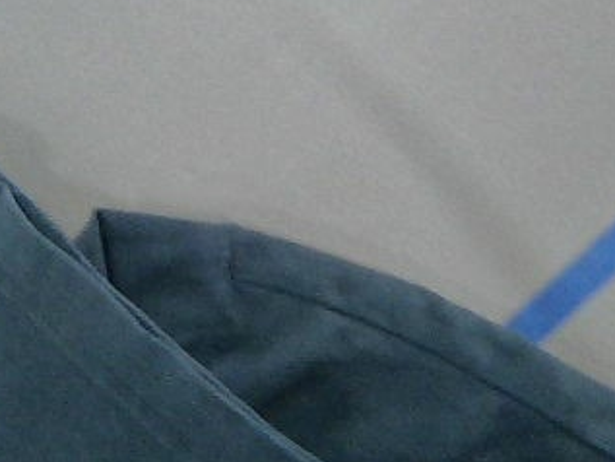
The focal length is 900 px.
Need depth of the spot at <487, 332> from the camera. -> 0.236 metres from the camera.
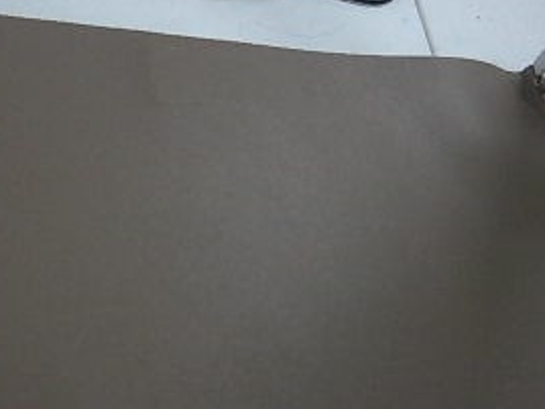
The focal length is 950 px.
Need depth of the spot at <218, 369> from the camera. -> 0.285 metres from the camera.
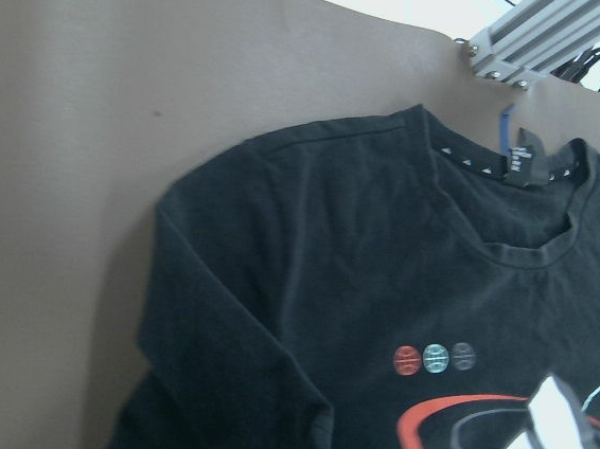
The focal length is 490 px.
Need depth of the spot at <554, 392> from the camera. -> 0.356 metres from the camera.
